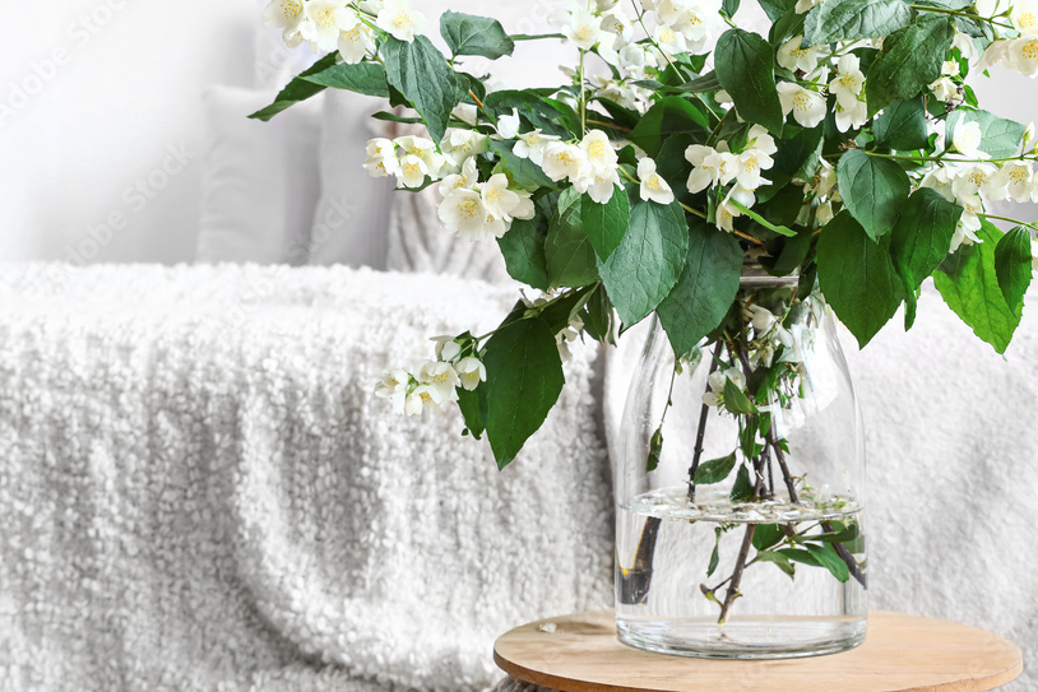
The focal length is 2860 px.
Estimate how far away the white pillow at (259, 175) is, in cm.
438.6
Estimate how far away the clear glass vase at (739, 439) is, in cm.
181.7
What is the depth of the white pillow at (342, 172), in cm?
389.4
